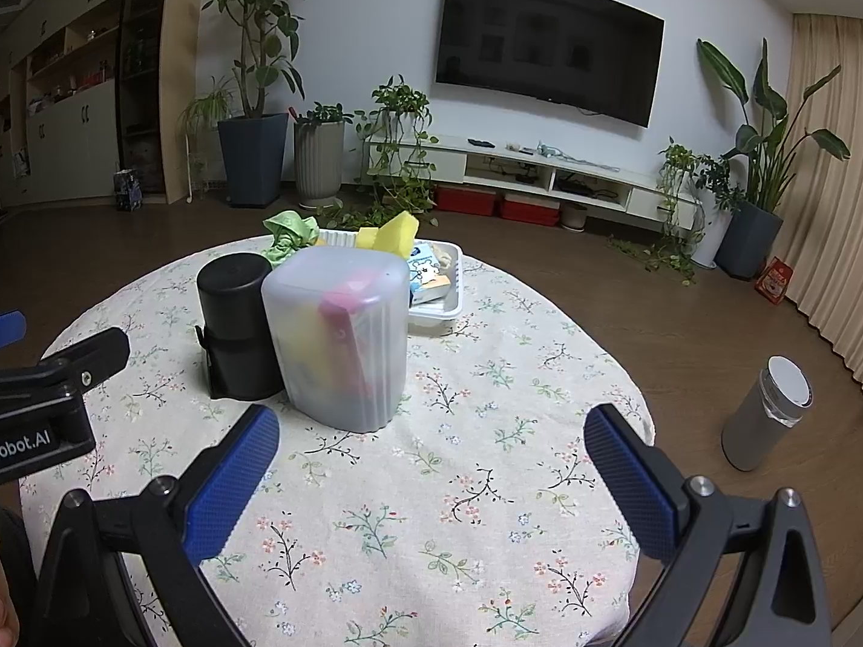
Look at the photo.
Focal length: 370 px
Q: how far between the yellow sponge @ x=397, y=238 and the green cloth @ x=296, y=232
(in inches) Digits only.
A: 5.3
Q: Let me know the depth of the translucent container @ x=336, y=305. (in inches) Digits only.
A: 9.5
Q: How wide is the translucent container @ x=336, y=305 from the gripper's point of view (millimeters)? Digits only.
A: 106
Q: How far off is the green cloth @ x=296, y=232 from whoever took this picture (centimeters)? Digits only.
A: 45.2
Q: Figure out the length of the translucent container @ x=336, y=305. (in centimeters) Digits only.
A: 15.0
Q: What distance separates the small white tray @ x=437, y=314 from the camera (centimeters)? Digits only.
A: 40.3
